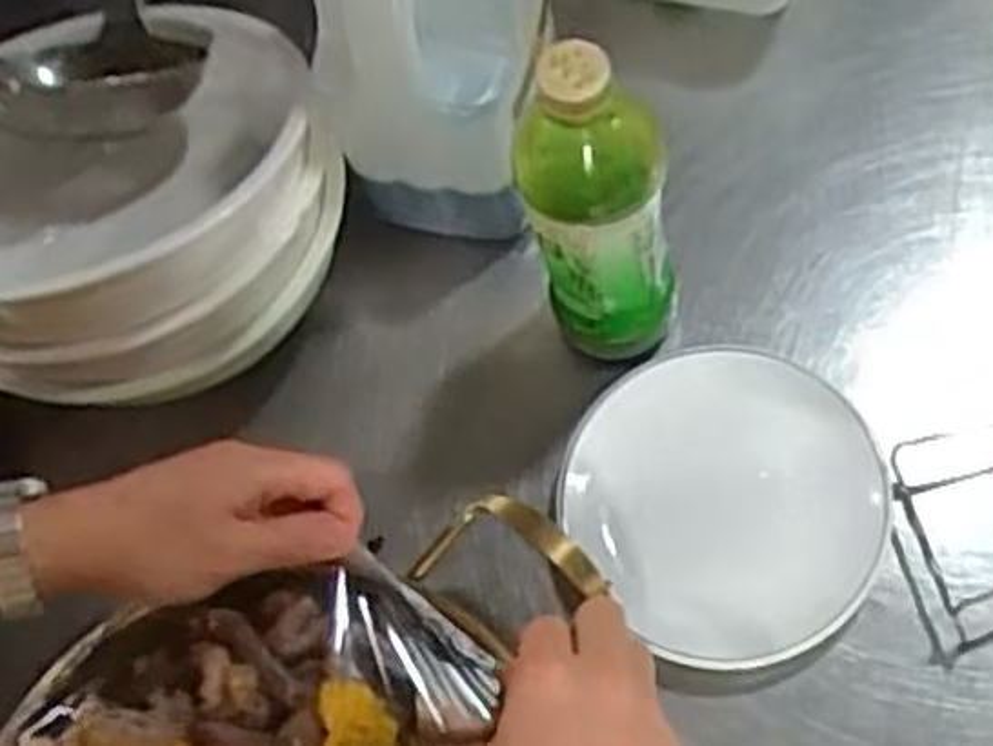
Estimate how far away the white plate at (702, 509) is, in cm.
62.5
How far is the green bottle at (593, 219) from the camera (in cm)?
58.2
